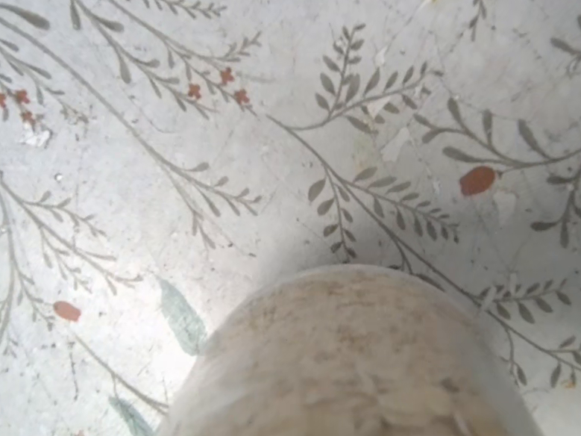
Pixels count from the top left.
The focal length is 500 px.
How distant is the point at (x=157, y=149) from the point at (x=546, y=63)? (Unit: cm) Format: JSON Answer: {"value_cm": 11.3}
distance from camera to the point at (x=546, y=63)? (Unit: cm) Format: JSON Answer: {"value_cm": 13.9}
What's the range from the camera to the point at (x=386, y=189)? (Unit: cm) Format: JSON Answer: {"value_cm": 14.8}
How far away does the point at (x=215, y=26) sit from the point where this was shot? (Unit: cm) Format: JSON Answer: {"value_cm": 14.9}
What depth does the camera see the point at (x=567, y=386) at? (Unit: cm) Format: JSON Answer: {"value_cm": 14.8}
